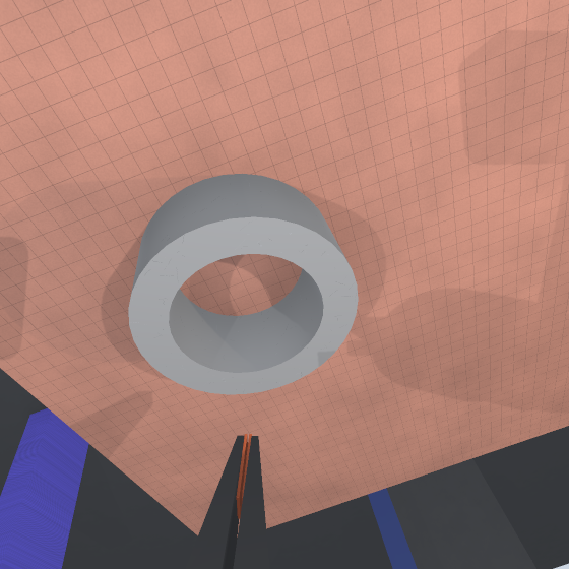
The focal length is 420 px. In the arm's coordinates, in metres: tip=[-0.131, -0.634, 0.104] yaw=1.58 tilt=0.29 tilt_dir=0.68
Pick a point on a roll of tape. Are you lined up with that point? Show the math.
Roll of tape: at (244, 339)
Spot straight below the gripper: (228, 273)
Gap right in the picture ≈ 0.006 m
Gap up in the picture ≈ -0.033 m
Picture right, in the arm's axes = (cos(yaw), sin(yaw)) = (cos(1.58), sin(1.58)) = (-0.009, 1.000)
Picture up, in the arm's axes = (-sin(yaw), cos(yaw)) = (-1.000, -0.009)
Move = gap right * picture right + gap up * picture up = 0.006 * (-0.009, 1.000) + (-0.033) * (-1.000, -0.009) = (0.033, 0.006) m
Target = tip + move = (-0.131, -0.634) + (0.033, 0.006) = (-0.098, -0.628) m
Distance to move = sqrt(0.033^2 + 0.006^2) = 0.034 m
Lined up (within 0.02 m)? 0.034 >= 0.02, so no
